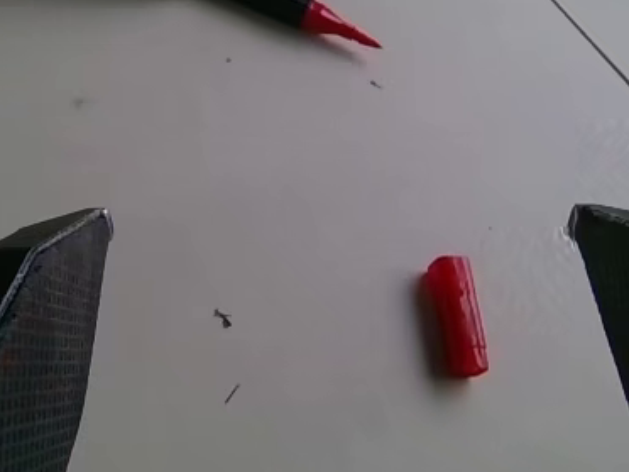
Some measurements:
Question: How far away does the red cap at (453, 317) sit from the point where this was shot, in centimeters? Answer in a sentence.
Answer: The camera sees the red cap at (453, 317) at a depth of 18.2 cm.

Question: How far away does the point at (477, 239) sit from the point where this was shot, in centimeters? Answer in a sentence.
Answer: The camera sees the point at (477, 239) at a depth of 20.0 cm.

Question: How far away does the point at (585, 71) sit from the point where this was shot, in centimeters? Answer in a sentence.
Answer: The camera sees the point at (585, 71) at a depth of 25.1 cm.

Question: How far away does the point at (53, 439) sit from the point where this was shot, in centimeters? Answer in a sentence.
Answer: The camera sees the point at (53, 439) at a depth of 7.5 cm.

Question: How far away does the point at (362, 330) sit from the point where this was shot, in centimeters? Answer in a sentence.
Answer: The camera sees the point at (362, 330) at a depth of 17.7 cm.

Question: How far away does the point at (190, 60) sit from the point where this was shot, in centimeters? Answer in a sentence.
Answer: The camera sees the point at (190, 60) at a depth of 21.5 cm.

